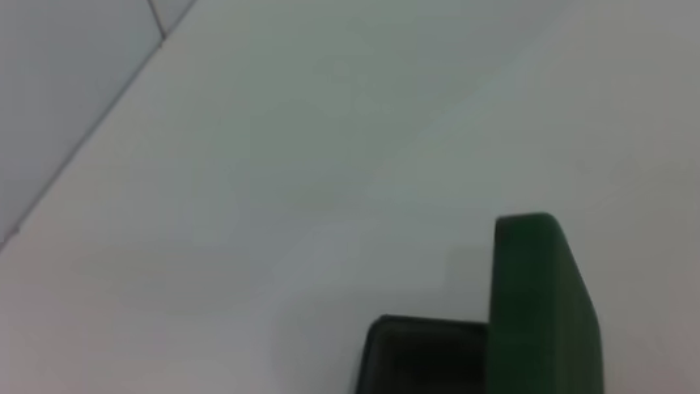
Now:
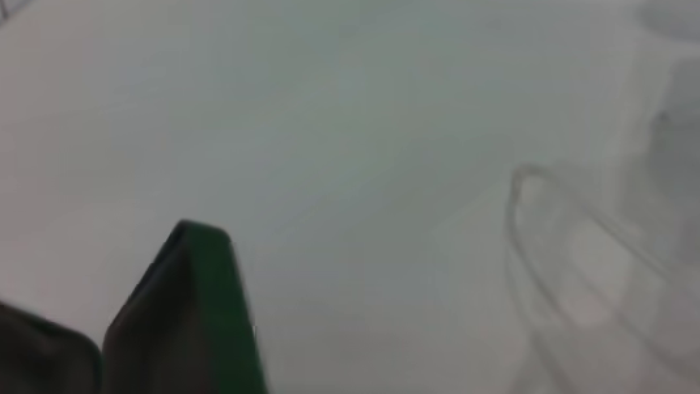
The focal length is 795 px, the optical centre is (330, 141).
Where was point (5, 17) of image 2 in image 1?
[164, 38]
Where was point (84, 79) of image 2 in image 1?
[253, 105]
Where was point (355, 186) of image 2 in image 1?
[569, 223]
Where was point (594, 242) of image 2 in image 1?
out of view
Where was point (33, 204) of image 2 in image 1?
[229, 261]
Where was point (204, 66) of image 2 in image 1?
[375, 79]
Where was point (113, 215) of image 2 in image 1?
[311, 270]
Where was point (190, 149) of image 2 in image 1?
[378, 185]
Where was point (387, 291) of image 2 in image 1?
[631, 359]
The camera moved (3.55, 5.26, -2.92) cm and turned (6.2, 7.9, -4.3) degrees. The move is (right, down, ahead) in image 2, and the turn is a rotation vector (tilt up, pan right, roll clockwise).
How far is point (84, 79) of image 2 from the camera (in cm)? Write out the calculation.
Match in image 1: (253, 105)
Lens distortion: small
With the camera's turn undone = (253, 105) rotated by (-6.2, -7.9, 4.3) degrees = (140, 181)
Shift in y = 181 − 79 = 102 px
Pixels from centre = 181 − 141 = 40 px
Depth = (focal length × move down − pixels from centre × move ahead) ÷ shift = (795 × 5.26 − 40 × (-2.92)) ÷ 102 = (4181.7 − (-116.8)) ÷ 102 = 4298.5 ÷ 102 = 42.1 cm
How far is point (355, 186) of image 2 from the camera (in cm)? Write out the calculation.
Match in image 1: (569, 223)
Lens distortion: small
With the camera's turn undone = (569, 223) rotated by (-6.2, -7.9, 4.3) degrees = (447, 321)
Shift in y = 321 − 186 = 135 px
Pixels from centre = 321 − 141 = 180 px
Depth = (focal length × move down − pixels from centre × move ahead) ÷ shift = (795 × 5.26 − 180 × (-2.92)) ÷ 135 = (4181.7 − (-525.6)) ÷ 135 = 4707.3 ÷ 135 = 34.9 cm
